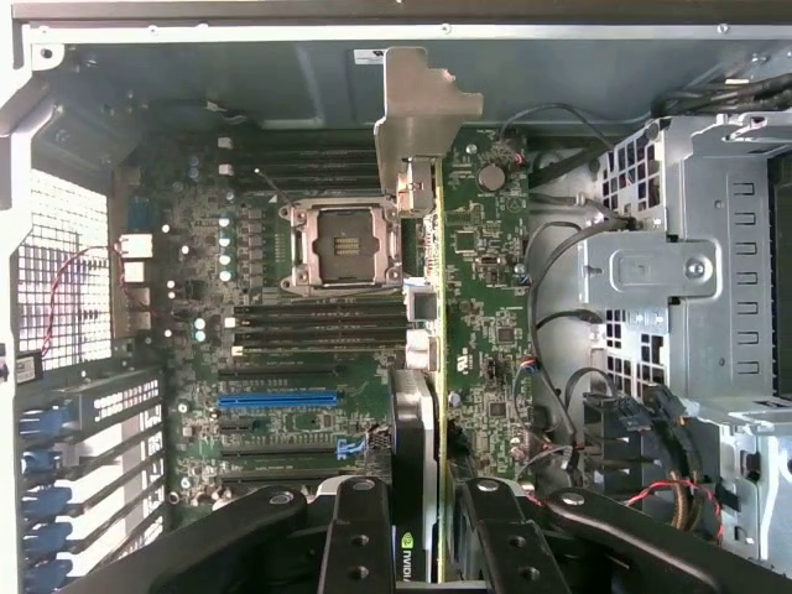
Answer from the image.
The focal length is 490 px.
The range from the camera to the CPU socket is 14.8 inches.
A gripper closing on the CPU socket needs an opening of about 3.3 inches.
